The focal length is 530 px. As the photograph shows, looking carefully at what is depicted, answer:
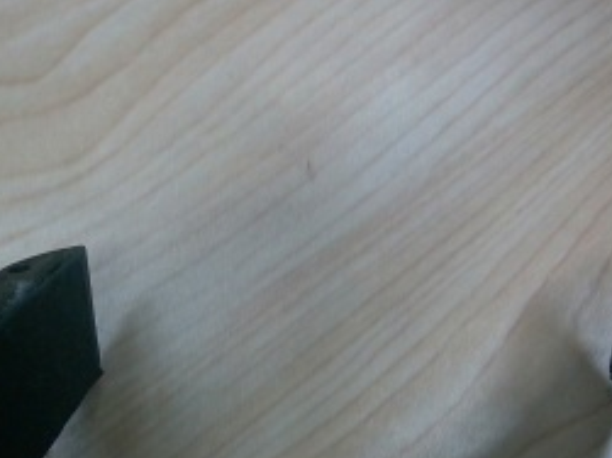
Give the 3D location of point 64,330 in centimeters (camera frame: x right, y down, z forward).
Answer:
(-3.5, 1.5, 7.6)

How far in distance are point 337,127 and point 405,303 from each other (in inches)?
1.65

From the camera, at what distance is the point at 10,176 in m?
0.113

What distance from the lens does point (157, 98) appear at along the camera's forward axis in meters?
0.121

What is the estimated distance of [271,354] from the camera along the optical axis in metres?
0.098

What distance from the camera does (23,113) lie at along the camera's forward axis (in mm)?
119

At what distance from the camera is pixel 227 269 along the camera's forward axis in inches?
4.11

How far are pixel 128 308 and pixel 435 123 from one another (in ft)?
0.249

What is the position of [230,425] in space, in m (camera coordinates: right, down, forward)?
(-0.013, 0.035, 0.093)

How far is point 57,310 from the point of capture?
2.96 inches

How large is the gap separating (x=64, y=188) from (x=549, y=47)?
0.379 feet

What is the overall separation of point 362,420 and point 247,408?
0.021 metres

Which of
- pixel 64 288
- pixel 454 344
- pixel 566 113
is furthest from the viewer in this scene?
pixel 566 113

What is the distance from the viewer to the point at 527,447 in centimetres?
9.1

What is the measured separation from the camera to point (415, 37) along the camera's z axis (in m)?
0.129

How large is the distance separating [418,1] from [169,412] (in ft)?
0.365

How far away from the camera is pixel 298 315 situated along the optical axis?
0.330ft

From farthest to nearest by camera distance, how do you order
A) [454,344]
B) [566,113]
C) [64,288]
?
[566,113]
[454,344]
[64,288]

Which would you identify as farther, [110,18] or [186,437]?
[110,18]

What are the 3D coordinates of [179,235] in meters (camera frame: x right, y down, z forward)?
(-0.026, 0.001, 0.107)

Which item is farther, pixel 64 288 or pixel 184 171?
pixel 184 171
